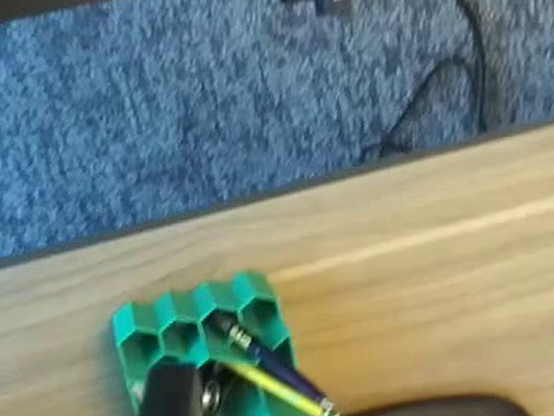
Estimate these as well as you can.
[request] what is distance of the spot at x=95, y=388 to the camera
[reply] approximately 68.3 cm
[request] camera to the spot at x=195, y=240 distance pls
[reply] approximately 66.0 cm
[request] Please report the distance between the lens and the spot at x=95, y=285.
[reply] approximately 65.8 cm
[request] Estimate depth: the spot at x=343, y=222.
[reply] approximately 67.5 cm
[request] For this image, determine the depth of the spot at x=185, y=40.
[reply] approximately 136.2 cm
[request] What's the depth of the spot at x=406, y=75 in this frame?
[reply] approximately 142.3 cm
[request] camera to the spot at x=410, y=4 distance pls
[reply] approximately 139.3 cm
